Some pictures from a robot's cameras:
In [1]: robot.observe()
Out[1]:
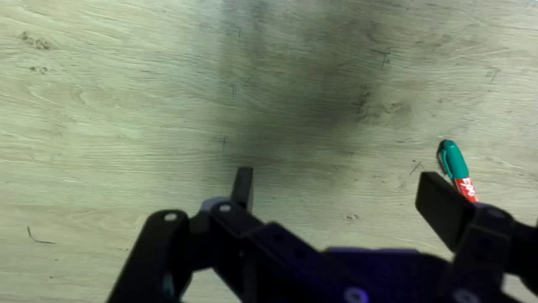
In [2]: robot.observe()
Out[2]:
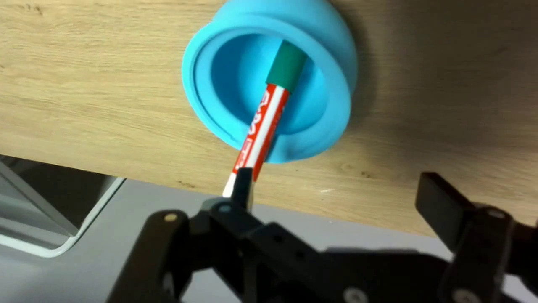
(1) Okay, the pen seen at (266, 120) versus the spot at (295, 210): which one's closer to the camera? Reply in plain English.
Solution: The pen seen at (266, 120) is the nearer one.
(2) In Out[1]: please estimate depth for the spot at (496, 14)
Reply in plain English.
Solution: 0.301 metres from the camera.
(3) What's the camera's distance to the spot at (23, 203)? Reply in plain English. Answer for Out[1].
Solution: Somewhere near 0.373 metres.
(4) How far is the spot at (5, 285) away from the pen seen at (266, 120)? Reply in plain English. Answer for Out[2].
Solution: That's roughly 0.902 metres.
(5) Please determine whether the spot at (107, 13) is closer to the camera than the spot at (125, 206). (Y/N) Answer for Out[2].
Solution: Y
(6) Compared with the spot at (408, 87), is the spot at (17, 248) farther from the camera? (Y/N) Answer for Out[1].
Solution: Y
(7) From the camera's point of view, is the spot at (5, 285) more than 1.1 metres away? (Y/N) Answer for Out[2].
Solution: N
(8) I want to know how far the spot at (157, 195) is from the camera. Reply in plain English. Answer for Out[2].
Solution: Looks like 0.854 metres.
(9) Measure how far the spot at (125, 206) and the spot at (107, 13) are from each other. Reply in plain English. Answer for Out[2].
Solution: Estimated: 0.697 metres.
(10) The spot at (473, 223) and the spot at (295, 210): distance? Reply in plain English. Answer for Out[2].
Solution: It comes to 0.291 metres.
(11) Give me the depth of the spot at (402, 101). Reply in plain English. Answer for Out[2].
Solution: Estimated at 0.241 metres.
